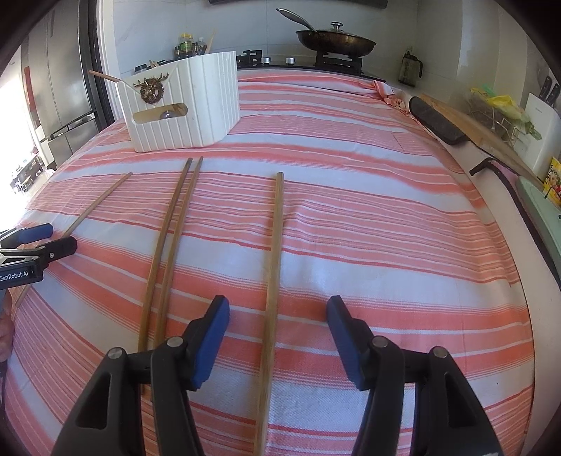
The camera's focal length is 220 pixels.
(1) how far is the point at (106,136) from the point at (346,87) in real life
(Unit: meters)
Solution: Close to 0.642 meters.
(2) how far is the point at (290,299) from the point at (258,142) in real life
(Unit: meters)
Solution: Close to 0.203 meters.
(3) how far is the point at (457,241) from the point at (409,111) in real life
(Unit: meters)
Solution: Close to 0.445 meters.
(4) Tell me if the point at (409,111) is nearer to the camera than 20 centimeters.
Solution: No.
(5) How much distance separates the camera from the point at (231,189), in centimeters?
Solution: Depth: 19.0 centimeters.
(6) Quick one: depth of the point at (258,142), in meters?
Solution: Around 0.249 meters.
